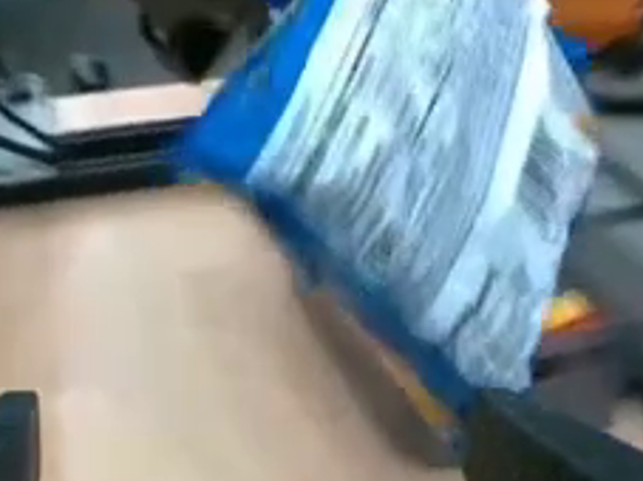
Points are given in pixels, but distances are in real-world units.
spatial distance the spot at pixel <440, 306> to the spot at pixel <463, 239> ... 2cm.
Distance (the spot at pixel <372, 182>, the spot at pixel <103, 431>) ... 28cm.
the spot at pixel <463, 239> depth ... 25cm.
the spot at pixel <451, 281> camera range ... 25cm.
